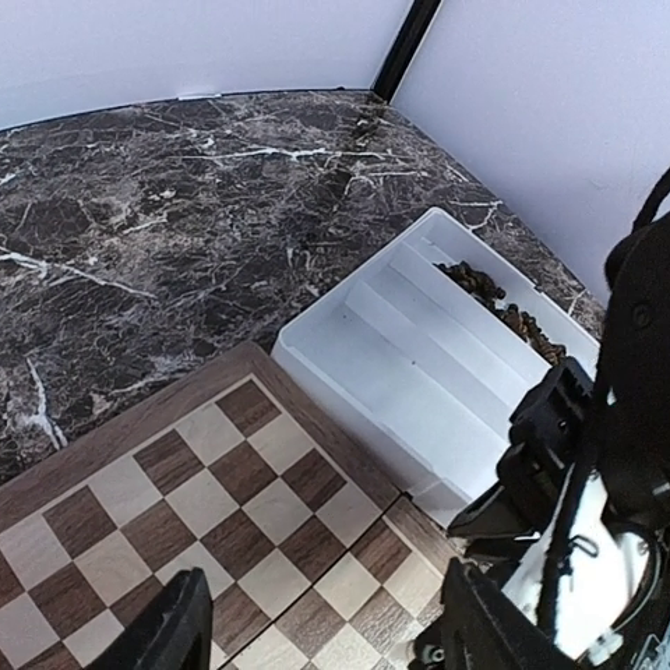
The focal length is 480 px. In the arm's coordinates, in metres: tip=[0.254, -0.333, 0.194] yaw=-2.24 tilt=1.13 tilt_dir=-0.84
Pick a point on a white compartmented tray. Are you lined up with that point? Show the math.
White compartmented tray: at (409, 363)
Spot straight below the gripper: (212, 632)
Error right in the picture ~ 0.139 m
Error up in the picture ~ 0.211 m
Picture right, in the arm's axes = (cos(yaw), sin(yaw)) = (cos(-2.24), sin(-2.24)) = (-0.620, -0.784)
Picture up, in the arm's axes = (-sin(yaw), cos(yaw)) = (0.784, -0.620)
Move = error right * picture right + error up * picture up = 0.139 * (-0.620, -0.784) + 0.211 * (0.784, -0.620) = (0.079, -0.240) m
New position = tip + move = (0.254, -0.333) + (0.079, -0.240) = (0.333, -0.573) m
Length of the move = sqrt(0.079**2 + (-0.240)**2) = 0.253 m
Lined up (within 0.02 m)? 0.253 >= 0.02, so no
